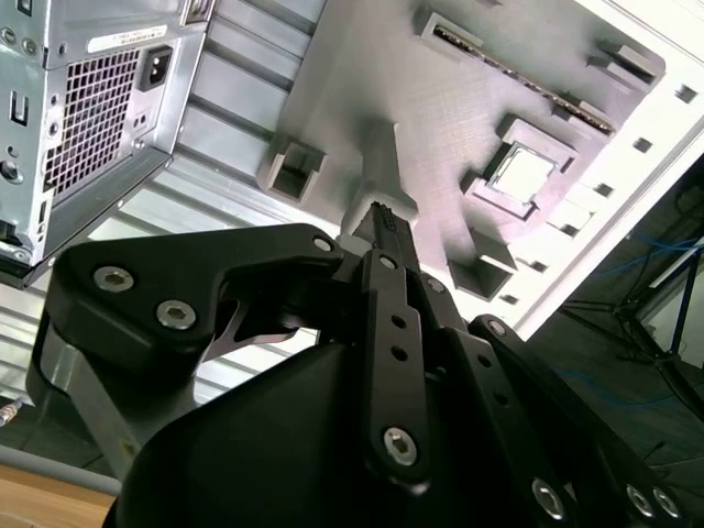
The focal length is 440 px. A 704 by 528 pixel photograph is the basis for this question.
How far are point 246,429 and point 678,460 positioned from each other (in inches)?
95.05

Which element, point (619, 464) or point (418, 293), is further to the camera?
point (418, 293)

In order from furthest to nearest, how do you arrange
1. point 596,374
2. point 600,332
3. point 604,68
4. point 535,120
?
point 596,374 > point 600,332 > point 535,120 > point 604,68

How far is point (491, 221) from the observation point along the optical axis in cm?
34.9

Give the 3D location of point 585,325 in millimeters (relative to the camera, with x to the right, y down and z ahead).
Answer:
(754, 207, 1389)

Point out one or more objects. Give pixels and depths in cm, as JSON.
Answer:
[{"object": "cpu", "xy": [523, 175], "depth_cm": 31.4}]

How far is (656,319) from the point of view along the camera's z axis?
4.172 ft

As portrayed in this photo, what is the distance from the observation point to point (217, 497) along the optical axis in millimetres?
54

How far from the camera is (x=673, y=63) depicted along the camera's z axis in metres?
0.287

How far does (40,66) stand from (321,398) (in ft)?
0.482

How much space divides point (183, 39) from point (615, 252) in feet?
4.569

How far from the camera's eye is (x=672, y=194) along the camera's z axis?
3.980ft

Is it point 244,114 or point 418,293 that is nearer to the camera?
point 418,293

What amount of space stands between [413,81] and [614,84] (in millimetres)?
136

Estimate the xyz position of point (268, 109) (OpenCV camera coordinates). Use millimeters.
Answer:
(-59, -109, 315)

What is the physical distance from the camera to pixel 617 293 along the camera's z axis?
139.3 centimetres

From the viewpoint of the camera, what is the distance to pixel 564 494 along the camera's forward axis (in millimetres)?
69

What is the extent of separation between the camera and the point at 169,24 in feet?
0.724
